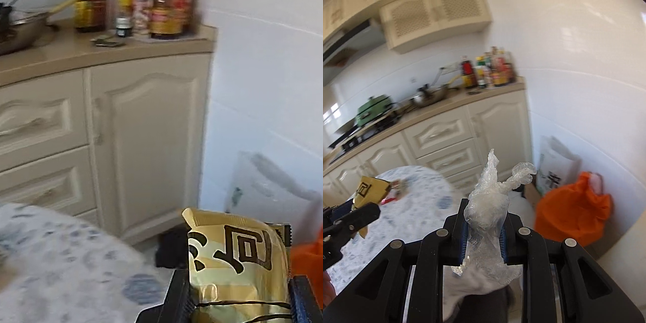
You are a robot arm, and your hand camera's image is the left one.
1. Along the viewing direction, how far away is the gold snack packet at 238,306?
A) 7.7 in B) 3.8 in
B
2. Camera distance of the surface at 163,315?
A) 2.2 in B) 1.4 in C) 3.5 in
C
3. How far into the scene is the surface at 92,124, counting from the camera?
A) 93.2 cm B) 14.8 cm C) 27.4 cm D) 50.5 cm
A
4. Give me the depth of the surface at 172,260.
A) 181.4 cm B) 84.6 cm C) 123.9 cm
C
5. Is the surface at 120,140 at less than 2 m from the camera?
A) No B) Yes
B
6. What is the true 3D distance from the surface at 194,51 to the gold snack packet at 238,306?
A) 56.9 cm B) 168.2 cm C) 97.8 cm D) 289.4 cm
C
